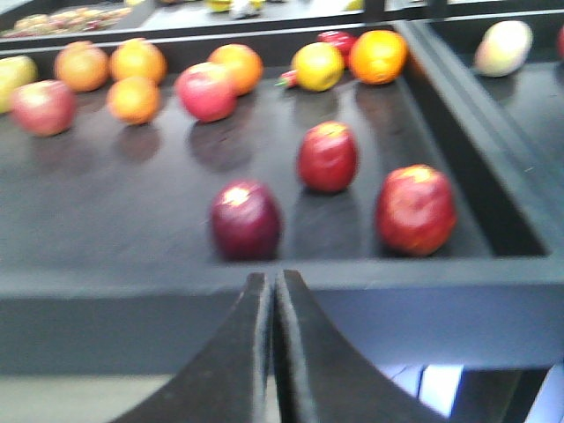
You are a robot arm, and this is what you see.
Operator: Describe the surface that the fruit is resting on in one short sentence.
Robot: The fruit rests on a dark, slightly shiny tray with raised edges.
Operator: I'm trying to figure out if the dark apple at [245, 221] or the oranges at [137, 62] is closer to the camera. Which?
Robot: the dark apple
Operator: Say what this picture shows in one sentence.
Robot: Red apples, oranges and other fruit are spread out in a dark display tray, with more trays of produce behind it and a dark gripper reaching in from the bottom.
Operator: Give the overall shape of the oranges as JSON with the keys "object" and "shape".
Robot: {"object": "oranges", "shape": "round"}
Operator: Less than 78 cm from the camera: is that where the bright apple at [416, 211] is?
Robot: yes
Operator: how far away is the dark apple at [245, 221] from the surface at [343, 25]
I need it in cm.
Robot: 66.1 cm
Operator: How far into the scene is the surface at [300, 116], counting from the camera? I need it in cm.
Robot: 73.4 cm
